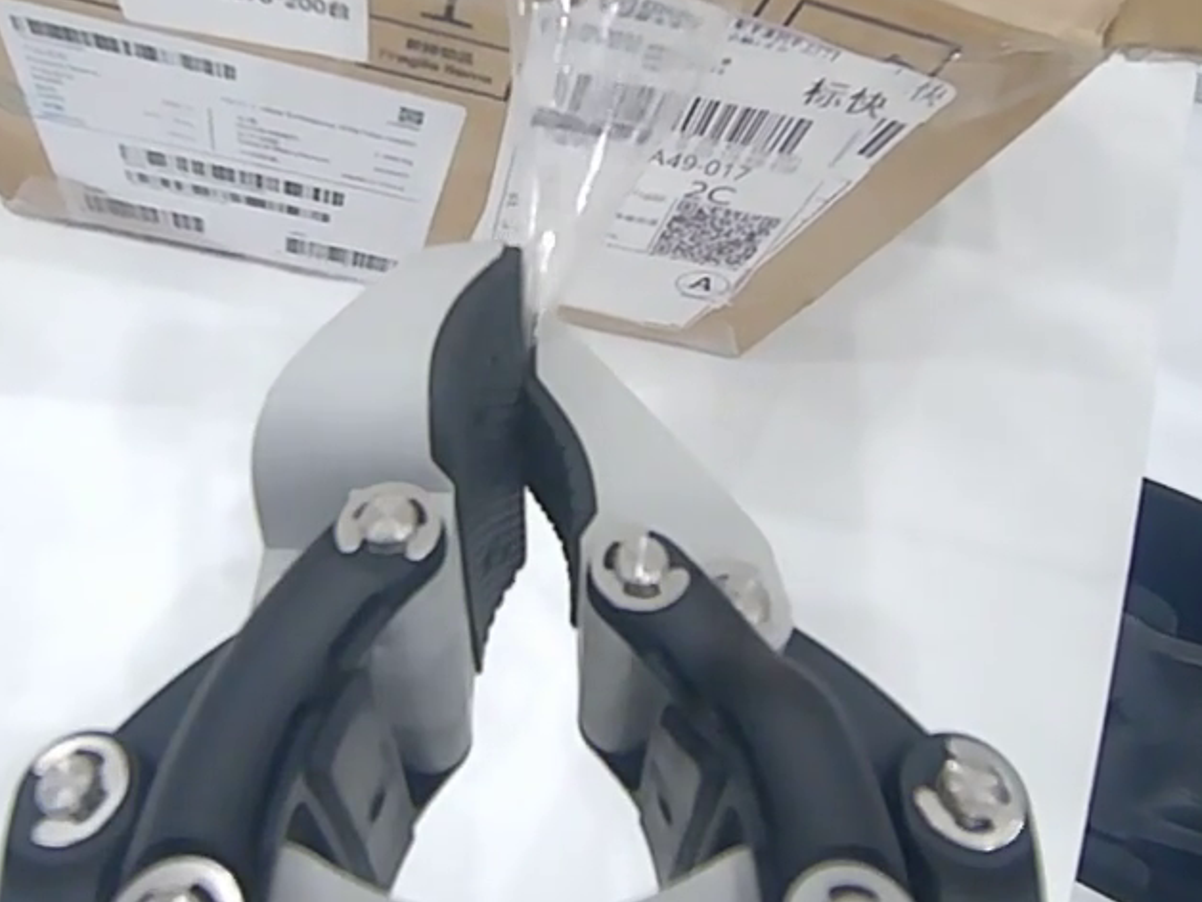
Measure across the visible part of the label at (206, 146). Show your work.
Actual size ~ 10.3 cm
Opposite edges: (27, 105), (437, 201)
Apparent size = sqrt((437 - 27)**2 + (201 - 105)**2) = 421 px
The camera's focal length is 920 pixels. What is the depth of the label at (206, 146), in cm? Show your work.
Depth = focal length * actual size / apparent size = 920 * 10.3 / 421 = 22.5 cm
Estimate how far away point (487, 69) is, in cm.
19.1
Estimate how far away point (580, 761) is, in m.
0.25
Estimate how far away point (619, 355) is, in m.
0.30
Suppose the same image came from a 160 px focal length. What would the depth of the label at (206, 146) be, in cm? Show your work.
Depth = focal length * actual size / apparent size = 160 * 10.3 / 421 = 3.9 cm
